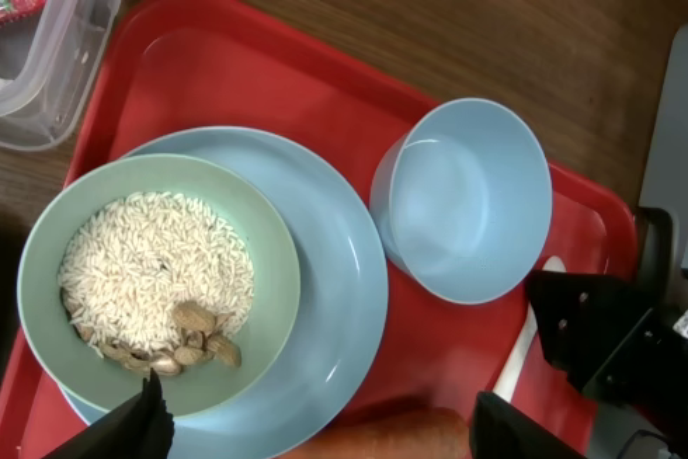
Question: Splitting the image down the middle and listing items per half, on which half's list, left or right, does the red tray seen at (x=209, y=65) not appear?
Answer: right

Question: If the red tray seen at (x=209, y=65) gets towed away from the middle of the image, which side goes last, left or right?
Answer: right

